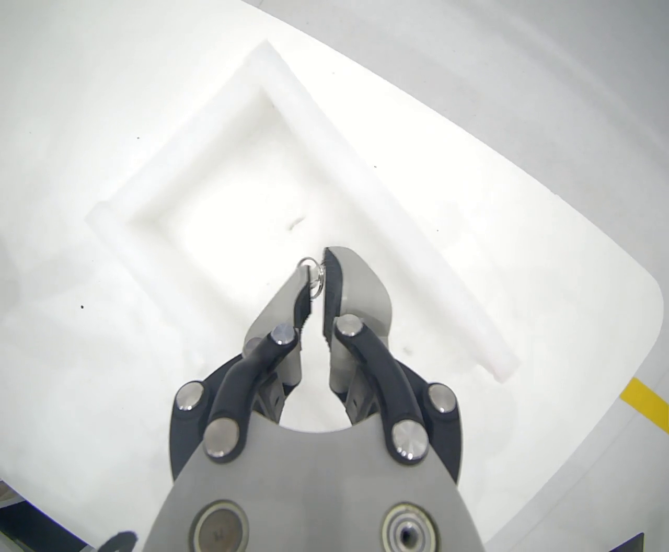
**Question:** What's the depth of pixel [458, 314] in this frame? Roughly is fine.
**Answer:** about 188 mm

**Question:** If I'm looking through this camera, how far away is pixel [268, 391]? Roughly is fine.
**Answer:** about 77 mm

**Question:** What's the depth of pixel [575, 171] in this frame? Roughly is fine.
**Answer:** about 748 mm

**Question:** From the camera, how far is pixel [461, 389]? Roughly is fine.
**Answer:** about 202 mm

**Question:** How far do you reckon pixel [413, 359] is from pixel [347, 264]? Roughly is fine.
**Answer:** about 133 mm

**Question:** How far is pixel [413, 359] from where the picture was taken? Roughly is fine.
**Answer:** about 198 mm

